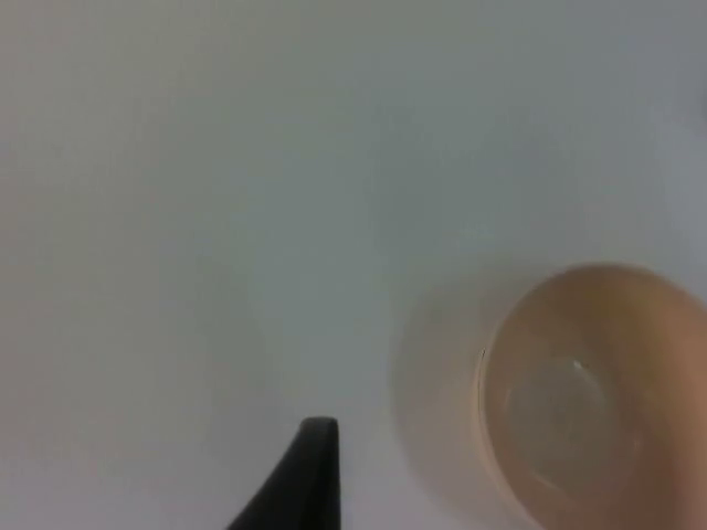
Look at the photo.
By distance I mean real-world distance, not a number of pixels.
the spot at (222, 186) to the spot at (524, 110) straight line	20.2 centimetres
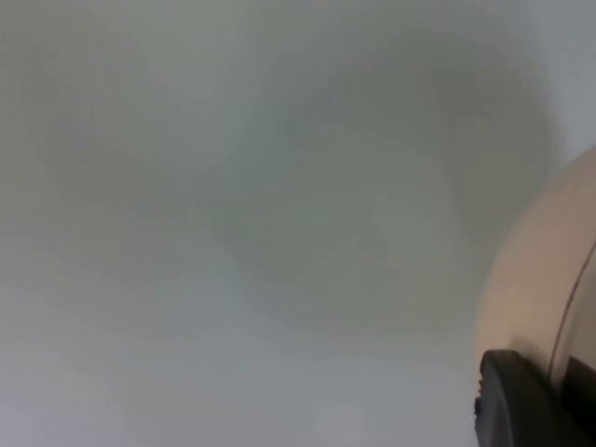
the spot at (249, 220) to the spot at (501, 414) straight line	14.2 centimetres
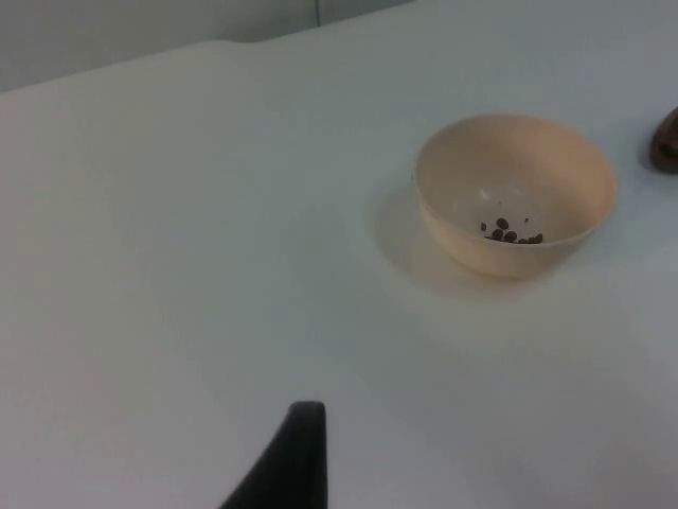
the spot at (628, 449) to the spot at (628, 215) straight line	21.6 centimetres
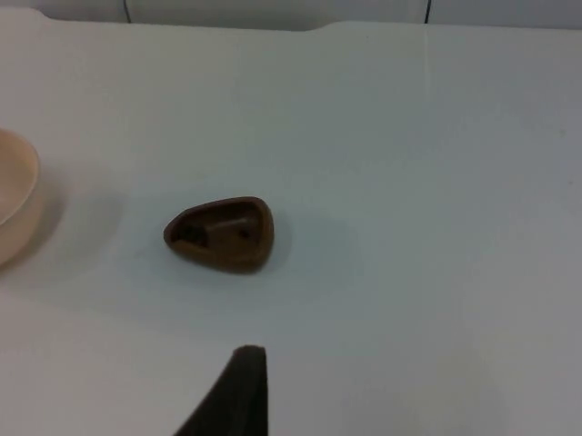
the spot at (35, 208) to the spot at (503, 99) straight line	48.9 centimetres
